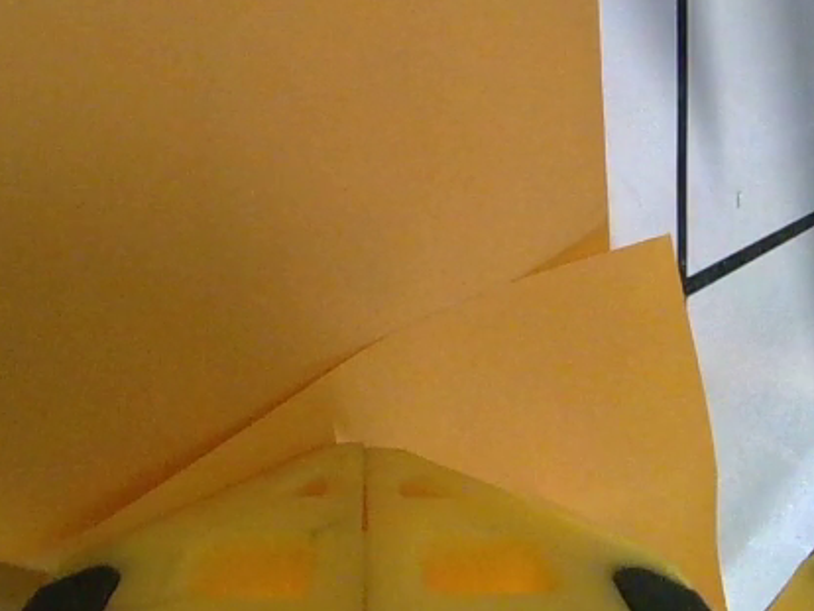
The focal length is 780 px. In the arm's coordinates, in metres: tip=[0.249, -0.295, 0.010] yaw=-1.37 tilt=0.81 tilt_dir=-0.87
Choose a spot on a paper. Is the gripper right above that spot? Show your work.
Paper: at (166, 52)
Spot straight below the gripper: (346, 479)
Offset right in the picture ≈ -0.024 m
Offset up in the picture ≈ 0.050 m
Picture right, in the arm's axes = (cos(yaw), sin(yaw)) = (cos(-1.37), sin(-1.37)) = (0.199, -0.980)
Picture up, in the arm's axes = (-sin(yaw), cos(yaw)) = (0.980, 0.199)
Move = offset right × picture right + offset up × picture up = -0.024 × (0.199, -0.980) + 0.050 × (0.980, 0.199) = (0.044, 0.033) m
New position = tip + move = (0.249, -0.295) + (0.044, 0.033) = (0.293, -0.262) m
Length of the move = √(0.044² + 0.033²) = 0.055 m
Lined up (within 0.02 m)? 0.055 ≥ 0.02, so no
